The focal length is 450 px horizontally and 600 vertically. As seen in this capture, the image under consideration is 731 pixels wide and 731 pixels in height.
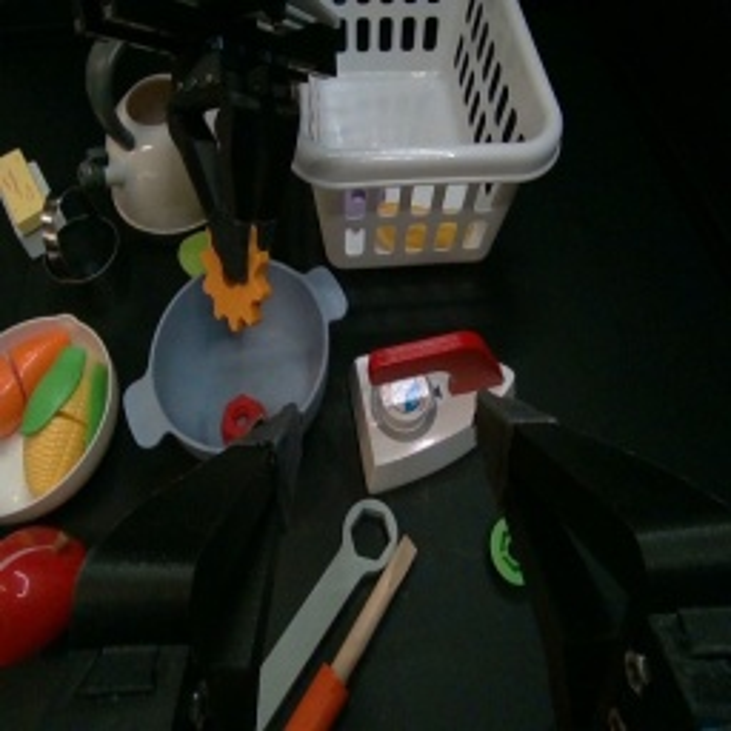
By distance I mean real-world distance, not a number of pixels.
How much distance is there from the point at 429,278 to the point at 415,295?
2.0 cm

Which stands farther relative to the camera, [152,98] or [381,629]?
[152,98]

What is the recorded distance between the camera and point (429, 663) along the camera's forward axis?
0.264 m

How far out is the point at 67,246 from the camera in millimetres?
355

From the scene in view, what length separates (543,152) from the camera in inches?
11.99

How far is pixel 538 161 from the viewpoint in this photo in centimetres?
30.5

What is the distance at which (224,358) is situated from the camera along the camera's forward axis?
33.9 cm

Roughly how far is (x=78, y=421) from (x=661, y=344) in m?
0.448

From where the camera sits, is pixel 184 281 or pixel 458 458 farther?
pixel 184 281

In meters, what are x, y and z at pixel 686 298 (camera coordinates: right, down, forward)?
(0.286, -0.044, 0.398)

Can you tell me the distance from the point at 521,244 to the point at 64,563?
39.5 centimetres

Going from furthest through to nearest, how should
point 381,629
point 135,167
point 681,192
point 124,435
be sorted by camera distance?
point 681,192 → point 135,167 → point 124,435 → point 381,629

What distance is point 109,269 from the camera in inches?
13.82

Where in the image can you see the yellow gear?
[238, 301]

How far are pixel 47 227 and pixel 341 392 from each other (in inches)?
9.43

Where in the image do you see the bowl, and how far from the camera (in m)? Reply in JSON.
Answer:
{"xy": [212, 364], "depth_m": 0.336}

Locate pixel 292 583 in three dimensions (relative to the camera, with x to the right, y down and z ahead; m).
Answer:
(-0.047, 0.103, 0.279)

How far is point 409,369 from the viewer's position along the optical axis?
0.289 meters

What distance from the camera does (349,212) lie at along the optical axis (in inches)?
13.58
